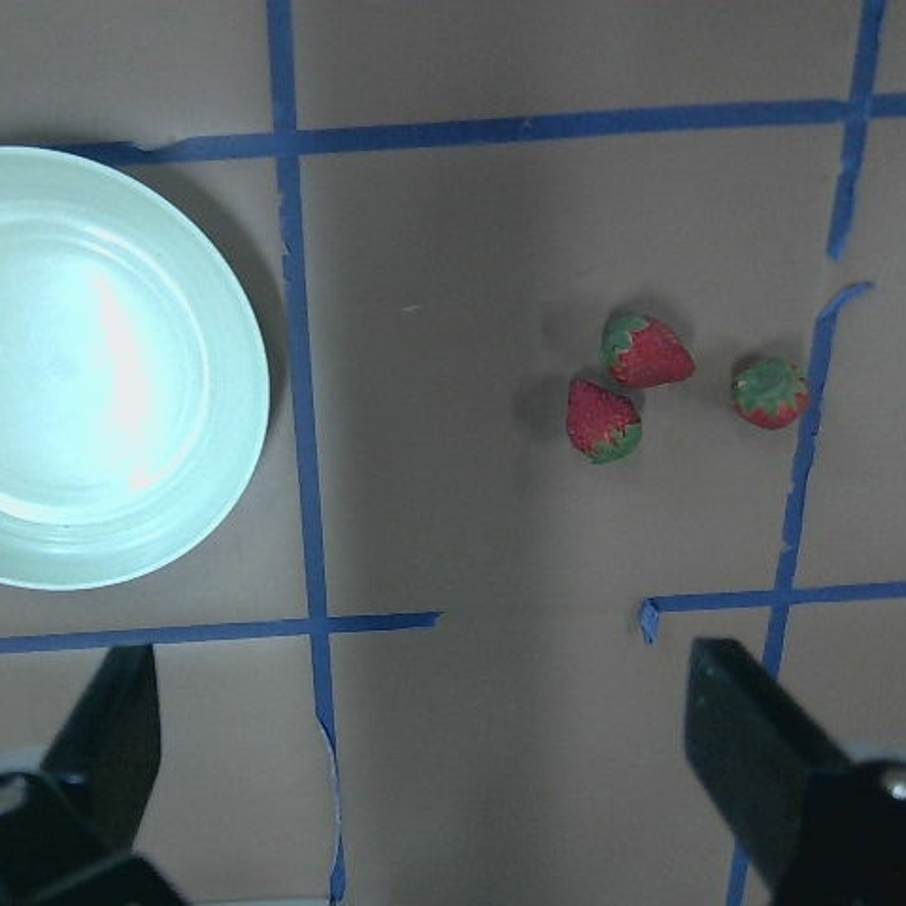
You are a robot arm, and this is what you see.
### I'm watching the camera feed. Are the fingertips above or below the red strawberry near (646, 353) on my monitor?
In the shot, the fingertips are below the red strawberry near (646, 353).

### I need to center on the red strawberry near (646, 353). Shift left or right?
For the red strawberry near (646, 353), it's right.

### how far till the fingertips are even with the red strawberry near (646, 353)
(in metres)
Around 0.230 m to go.

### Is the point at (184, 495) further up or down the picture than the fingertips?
The point at (184, 495) is further up in the picture.

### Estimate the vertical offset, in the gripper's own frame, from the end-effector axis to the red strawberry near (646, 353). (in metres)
You'd move 0.033 m up.

